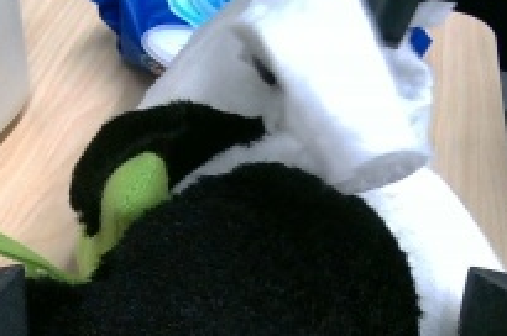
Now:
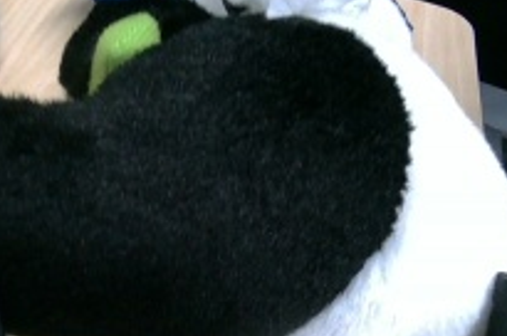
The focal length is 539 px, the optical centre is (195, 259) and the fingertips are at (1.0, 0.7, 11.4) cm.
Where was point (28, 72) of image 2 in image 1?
[56, 107]
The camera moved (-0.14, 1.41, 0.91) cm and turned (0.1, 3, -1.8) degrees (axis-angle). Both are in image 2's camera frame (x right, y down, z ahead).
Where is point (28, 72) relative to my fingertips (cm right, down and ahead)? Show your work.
In image 1: (56, 107)
Lens distortion: small
Without the rotation = (56, 107) rotated by (-0.1, -3, 1.8) degrees = (30, 101)
Disparity in y = 101 - 72 = 29 px
Pixels from centre = 101 - 259 = -158 px
Depth = (focal length * move down - pixels from centre * move ahead) / disparity = (539 * 1.41 - (-158) * 0.91) / 29 = (759.99 - (-143.78)) / 29 = 903.77 / 29 = 31.2 cm
Right of the camera = (x - centre x) * depth / focal length = (28 - 195) * 31.2 / 539 = -9.7 cm
Down from the camera = (y - centre y) * depth / focal length = (72 - 259) * 31.2 / 539 = -10.8 cm
From the fingertips = (right, down, depth) - fingertips = (-9.7, -10.8, 31.2) - (1.0, 0.7, 11.4) = (-10.7, -11.5, 19.8) cm
If I closed now, would that point be between the fingertips? no
